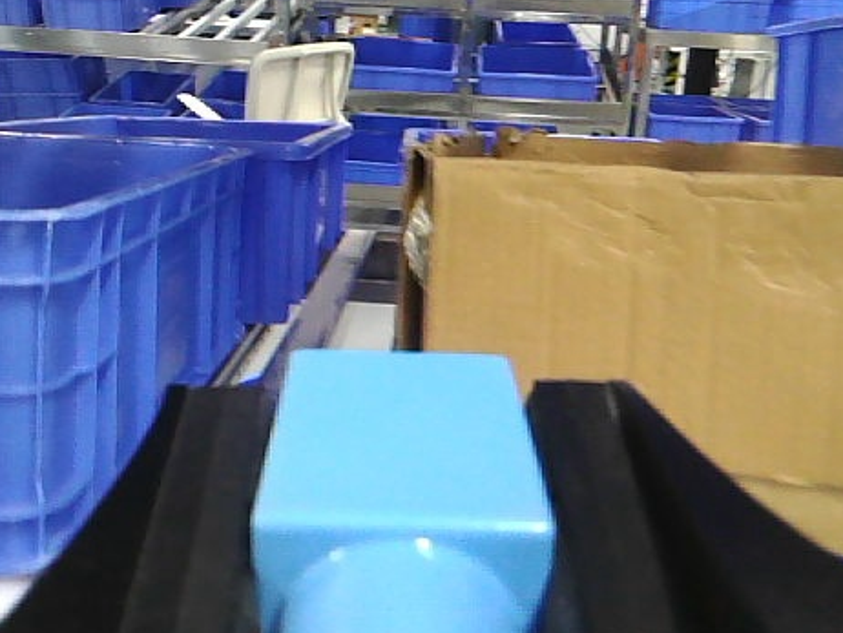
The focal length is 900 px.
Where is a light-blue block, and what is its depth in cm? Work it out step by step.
Position in the image: (404, 529)
Endpoints: (254, 510), (550, 510)
Apparent size = 550 - 254 = 296 px
Physical size ≈ 2.9 cm
Distance from the camera = focal length × physical size / apparent size = 900 × 2.9 / 296 = 8.8 cm
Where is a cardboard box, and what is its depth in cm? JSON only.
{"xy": [781, 292], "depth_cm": 43.4}
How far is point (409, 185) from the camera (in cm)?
51.8
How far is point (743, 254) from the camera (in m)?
0.433
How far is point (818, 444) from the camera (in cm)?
44.1
